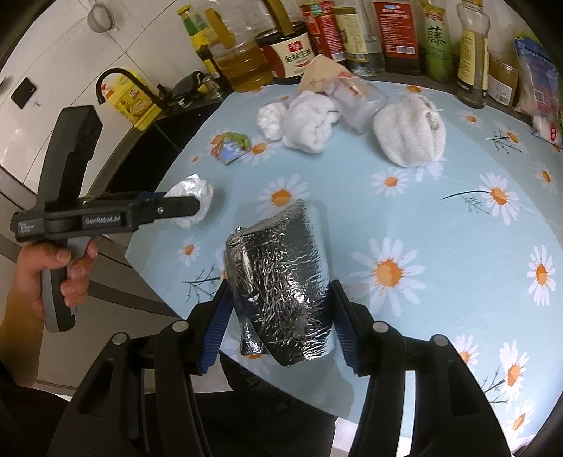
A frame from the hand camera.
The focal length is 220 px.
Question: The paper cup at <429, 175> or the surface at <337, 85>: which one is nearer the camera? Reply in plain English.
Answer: This photo doesn't show any paper cup.

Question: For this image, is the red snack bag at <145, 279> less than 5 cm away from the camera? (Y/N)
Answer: I'd need a view that shows the red snack bag, and this one doesn't.

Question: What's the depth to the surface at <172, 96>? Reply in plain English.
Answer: Roughly 55.7 cm from the viewpoint.

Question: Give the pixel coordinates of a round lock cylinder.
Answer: I'd need a view that shows the round lock cylinder, and this one doesn't.

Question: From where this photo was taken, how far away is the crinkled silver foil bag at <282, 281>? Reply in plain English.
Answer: About 9.6 cm.

